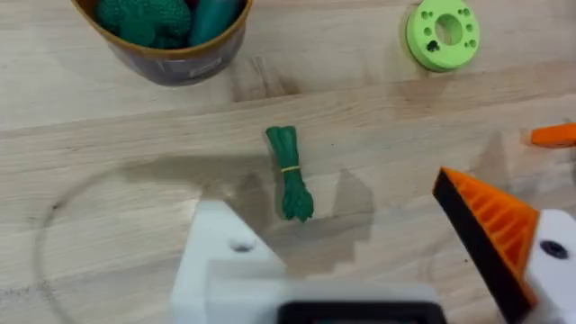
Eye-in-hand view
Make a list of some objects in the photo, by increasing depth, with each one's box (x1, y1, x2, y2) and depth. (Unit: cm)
1. dark green textured object: [96, 0, 192, 49]; 25.1 cm
2. teal cylindrical object: [189, 0, 243, 46]; 26.1 cm
3. brown ceramic bowl: [72, 0, 253, 85]; 26.7 cm
4. dark green textured object: [266, 126, 314, 222]; 32.3 cm
5. orange plastic object: [531, 123, 576, 148]; 38.5 cm
6. lime green plastic ring: [406, 0, 480, 72]; 40.2 cm

